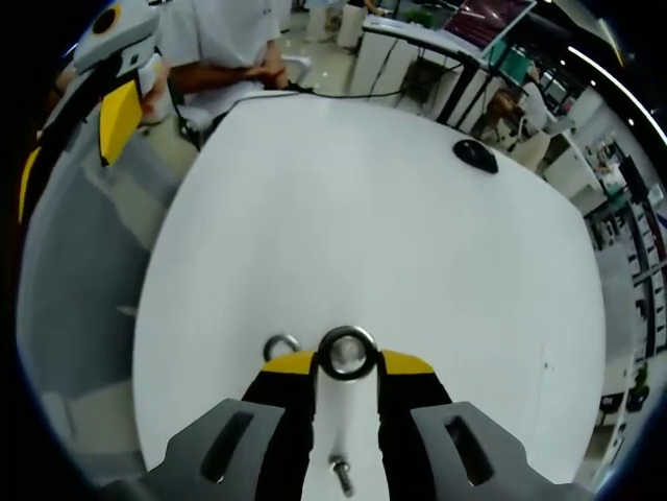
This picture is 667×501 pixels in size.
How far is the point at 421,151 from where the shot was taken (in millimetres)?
318

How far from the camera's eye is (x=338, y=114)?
1.066 feet

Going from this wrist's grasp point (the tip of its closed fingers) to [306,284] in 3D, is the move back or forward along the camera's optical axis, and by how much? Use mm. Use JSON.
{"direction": "forward", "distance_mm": 85}

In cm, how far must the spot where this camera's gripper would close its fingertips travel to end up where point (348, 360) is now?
0.6

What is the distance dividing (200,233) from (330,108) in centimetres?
29.9

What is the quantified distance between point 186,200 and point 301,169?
0.156 m

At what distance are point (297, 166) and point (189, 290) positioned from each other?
0.644 feet

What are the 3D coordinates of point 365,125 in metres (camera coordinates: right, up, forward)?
(0.041, 0.215, 0.321)

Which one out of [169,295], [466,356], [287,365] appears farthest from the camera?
[466,356]

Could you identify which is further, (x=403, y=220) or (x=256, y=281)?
(x=403, y=220)

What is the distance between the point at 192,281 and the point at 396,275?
21.5 centimetres

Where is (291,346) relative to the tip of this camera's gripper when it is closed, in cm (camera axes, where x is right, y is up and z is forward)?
(-4.9, -2.0, 6.0)

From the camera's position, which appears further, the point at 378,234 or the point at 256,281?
the point at 378,234

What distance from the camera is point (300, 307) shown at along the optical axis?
0.659ft

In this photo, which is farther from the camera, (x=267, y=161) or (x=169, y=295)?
(x=267, y=161)

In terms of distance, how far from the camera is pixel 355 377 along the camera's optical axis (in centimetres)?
11.9

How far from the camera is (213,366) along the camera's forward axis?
164 millimetres

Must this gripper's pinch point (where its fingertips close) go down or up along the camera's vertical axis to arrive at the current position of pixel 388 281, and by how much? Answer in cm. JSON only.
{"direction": "up", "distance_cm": 3.5}

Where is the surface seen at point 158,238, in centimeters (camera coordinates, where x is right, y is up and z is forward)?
(-21.8, 2.1, 20.0)

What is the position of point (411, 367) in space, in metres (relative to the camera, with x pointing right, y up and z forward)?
(0.031, -0.049, 0.085)

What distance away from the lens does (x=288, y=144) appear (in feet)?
0.912

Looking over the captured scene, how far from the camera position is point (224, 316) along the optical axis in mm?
185

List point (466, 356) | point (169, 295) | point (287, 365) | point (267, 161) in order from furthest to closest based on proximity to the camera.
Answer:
point (267, 161), point (466, 356), point (169, 295), point (287, 365)

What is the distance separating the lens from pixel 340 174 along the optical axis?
0.268 metres

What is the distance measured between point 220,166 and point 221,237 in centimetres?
11.1

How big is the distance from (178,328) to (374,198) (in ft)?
0.870

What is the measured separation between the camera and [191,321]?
17.6 cm
